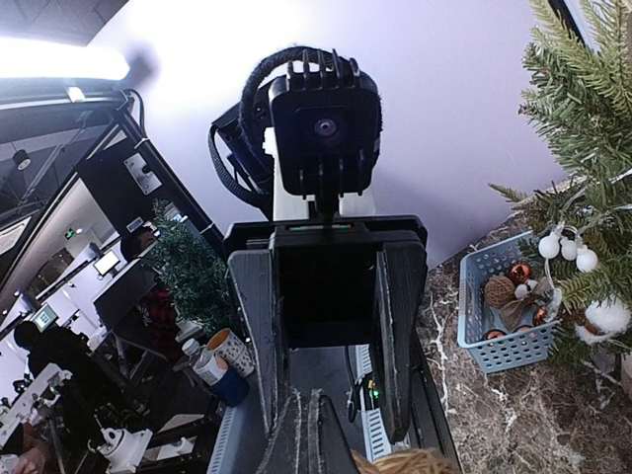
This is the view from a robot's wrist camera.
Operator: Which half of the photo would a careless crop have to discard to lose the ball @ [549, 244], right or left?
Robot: right
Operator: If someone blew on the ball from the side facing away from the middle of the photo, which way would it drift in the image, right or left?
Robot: left
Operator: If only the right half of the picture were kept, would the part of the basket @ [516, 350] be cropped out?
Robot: no
